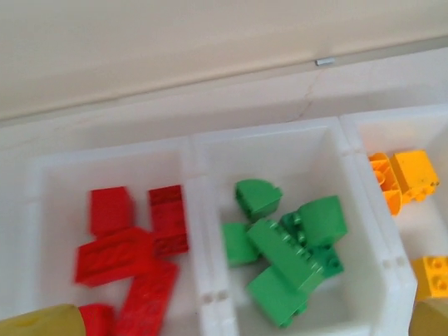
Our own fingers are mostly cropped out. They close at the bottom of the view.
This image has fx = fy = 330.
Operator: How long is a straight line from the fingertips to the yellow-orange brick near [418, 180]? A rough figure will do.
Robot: 0.26 metres
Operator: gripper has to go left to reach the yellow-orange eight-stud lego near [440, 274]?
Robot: nope
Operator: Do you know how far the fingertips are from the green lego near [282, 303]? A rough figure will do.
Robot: 0.17 metres
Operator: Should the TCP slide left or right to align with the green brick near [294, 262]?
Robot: right
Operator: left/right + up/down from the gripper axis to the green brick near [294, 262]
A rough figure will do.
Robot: 0.04 metres to the right / 0.08 metres down
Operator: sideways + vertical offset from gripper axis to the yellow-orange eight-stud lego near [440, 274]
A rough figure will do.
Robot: 0.16 metres to the right / 0.09 metres down
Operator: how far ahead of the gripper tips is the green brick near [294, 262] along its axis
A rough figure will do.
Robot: 0.13 metres
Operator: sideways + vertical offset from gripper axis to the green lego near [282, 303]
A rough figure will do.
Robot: 0.03 metres to the right / 0.11 metres down
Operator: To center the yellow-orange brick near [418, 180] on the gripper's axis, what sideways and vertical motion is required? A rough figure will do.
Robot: 0.16 metres to the right / 0.04 metres down
